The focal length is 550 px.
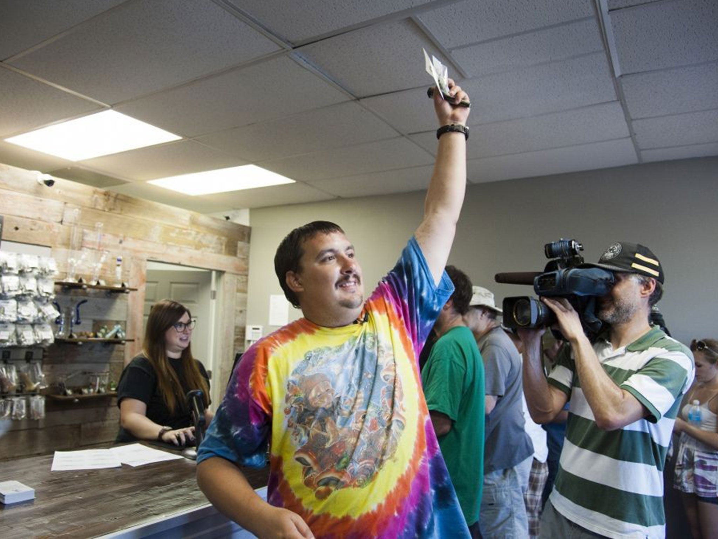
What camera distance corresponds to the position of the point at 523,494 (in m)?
2.43

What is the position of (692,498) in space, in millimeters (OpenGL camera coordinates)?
(1871, -1283, -3094)

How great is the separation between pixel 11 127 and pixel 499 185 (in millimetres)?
3327

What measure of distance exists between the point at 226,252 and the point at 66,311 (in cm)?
165

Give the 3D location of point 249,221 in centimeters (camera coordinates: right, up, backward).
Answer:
(-110, 48, -550)

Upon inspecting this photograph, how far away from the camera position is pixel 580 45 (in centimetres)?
229

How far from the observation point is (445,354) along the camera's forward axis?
199 cm

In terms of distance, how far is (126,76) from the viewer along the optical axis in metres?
2.61

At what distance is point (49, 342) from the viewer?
11.5ft

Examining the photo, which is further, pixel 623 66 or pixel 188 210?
pixel 188 210

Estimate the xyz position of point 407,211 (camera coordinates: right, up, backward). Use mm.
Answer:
(408, 488, -4668)

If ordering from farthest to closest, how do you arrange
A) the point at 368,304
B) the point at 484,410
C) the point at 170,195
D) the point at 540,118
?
the point at 170,195
the point at 540,118
the point at 484,410
the point at 368,304

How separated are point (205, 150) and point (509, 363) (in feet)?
7.95

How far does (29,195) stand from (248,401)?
3.32 meters

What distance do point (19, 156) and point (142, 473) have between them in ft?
9.96

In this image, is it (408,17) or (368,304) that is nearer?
(368,304)

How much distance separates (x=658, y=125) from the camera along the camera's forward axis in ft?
10.2

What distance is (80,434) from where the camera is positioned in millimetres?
3838

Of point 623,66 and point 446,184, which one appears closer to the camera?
point 446,184

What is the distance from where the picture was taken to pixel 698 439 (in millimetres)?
3000

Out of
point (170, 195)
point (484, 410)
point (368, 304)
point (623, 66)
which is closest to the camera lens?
point (368, 304)

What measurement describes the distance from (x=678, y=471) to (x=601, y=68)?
2.27 meters

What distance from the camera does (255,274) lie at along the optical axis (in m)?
5.40
